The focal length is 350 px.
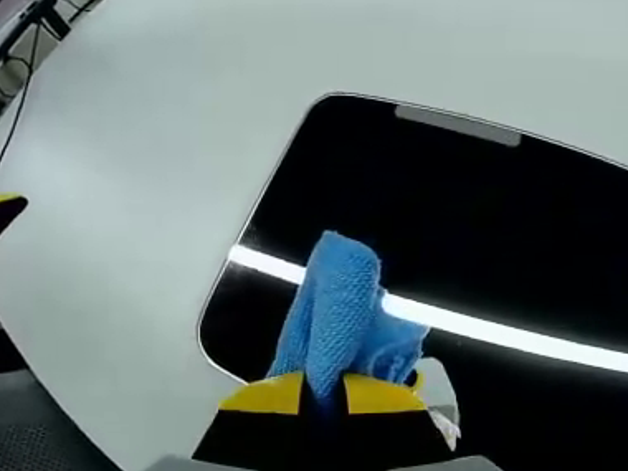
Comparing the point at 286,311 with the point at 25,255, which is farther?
the point at 25,255

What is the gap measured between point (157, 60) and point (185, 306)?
25.7 cm

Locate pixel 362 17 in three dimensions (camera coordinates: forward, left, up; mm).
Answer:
(237, -40, 173)

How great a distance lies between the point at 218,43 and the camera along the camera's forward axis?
0.268 metres

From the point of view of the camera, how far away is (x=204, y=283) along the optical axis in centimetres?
17.1

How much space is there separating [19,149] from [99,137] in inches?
7.88

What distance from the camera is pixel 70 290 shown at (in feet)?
0.635

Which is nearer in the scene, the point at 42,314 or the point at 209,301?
the point at 209,301

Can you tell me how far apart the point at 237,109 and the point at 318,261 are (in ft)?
0.472

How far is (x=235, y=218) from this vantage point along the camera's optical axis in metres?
0.182

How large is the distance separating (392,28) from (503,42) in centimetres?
8.4

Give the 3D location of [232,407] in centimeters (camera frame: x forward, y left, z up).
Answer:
(8.1, 2.1, -4.5)

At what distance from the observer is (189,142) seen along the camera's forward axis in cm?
21.8

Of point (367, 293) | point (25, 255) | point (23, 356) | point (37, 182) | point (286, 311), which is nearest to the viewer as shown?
point (367, 293)

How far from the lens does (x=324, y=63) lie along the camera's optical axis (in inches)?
8.65

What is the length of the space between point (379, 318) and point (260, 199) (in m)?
0.091

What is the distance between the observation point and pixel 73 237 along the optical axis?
0.213 m

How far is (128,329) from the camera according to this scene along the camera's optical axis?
17.0 cm

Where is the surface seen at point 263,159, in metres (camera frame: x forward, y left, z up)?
(0.195, 0.029, 0.044)

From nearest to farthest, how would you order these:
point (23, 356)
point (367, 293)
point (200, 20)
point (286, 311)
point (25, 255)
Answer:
point (367, 293) → point (286, 311) → point (23, 356) → point (25, 255) → point (200, 20)

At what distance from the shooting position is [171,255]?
0.183 m

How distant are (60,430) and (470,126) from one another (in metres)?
0.300

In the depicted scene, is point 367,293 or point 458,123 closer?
point 367,293
